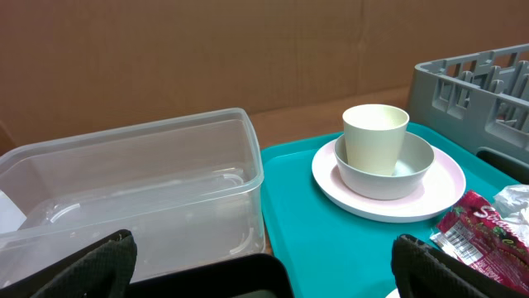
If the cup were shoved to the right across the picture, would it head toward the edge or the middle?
the edge
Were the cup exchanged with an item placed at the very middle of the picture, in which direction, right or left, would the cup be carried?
left
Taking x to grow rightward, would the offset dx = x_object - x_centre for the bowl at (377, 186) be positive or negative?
positive
